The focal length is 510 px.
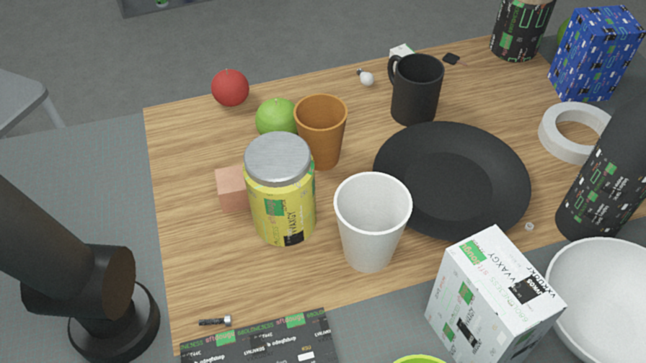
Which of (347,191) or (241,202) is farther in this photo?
(241,202)

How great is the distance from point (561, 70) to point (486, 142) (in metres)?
0.202

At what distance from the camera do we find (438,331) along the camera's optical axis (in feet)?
1.903

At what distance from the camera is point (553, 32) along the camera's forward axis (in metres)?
2.284

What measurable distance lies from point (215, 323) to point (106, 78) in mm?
1827

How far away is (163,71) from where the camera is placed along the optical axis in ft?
7.069

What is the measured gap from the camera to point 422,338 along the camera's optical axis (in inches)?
23.05

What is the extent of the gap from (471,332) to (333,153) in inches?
12.43

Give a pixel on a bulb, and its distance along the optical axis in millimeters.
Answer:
[365,77], 846 millimeters

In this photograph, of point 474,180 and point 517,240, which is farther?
point 474,180

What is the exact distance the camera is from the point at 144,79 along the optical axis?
2124 millimetres

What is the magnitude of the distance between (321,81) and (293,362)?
48.9cm

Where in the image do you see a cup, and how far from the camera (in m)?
(371, 213), 0.647 m

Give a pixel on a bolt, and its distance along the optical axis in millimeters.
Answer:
(217,321), 591 millimeters

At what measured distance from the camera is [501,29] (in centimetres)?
86.3

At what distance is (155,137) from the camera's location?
796 millimetres

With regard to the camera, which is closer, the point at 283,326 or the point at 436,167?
the point at 283,326

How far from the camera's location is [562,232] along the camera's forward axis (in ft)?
2.193

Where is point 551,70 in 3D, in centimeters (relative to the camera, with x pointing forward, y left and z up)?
(85.3, -38.4, 18.7)

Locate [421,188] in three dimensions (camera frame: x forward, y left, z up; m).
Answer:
(0.718, -0.139, -0.010)
